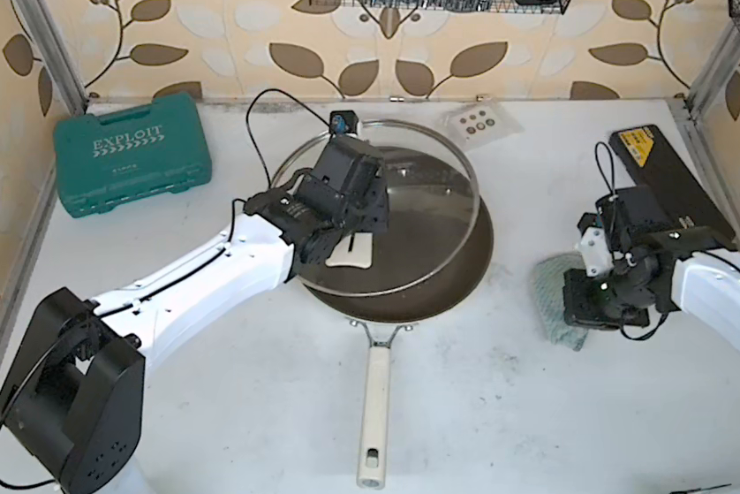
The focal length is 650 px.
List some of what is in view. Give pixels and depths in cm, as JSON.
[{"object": "green plastic tool case", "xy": [114, 155], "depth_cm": 108.5}]
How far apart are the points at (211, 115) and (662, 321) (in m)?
0.831
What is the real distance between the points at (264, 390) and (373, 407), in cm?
19.4
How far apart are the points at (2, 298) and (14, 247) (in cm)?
9.1
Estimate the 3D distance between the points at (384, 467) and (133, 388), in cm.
36.9
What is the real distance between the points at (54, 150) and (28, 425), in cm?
70.1
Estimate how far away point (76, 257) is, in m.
1.050
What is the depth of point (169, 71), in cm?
120.7
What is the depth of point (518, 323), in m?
0.946
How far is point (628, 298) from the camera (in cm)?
72.8
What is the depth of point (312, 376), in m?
0.898
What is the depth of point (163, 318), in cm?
48.7
